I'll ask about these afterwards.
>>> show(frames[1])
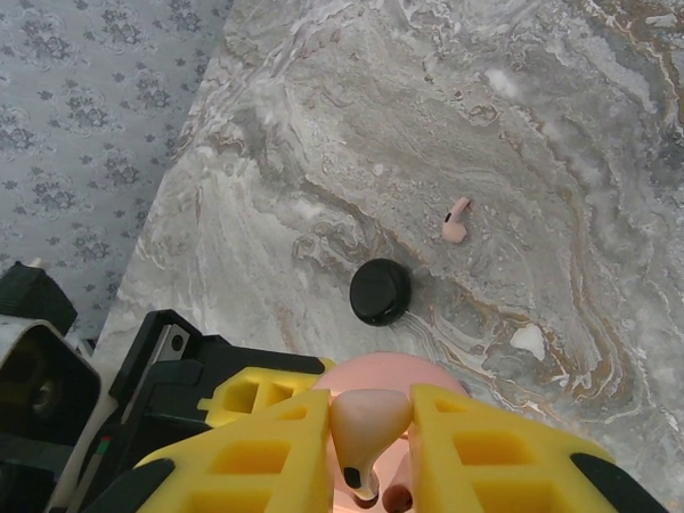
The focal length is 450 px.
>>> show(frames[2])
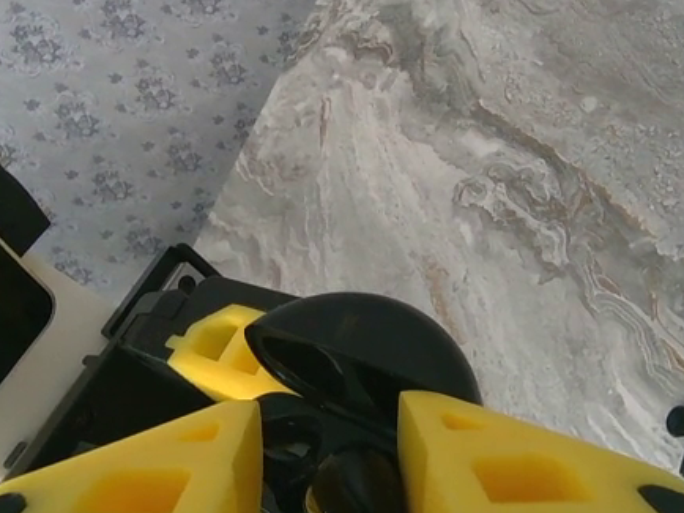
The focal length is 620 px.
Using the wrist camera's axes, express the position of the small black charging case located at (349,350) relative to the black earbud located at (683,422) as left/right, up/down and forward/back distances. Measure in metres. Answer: left: 0.168 m / up: 0.086 m / back: 0.195 m
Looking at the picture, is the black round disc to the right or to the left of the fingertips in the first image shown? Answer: right
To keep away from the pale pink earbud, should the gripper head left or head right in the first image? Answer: left
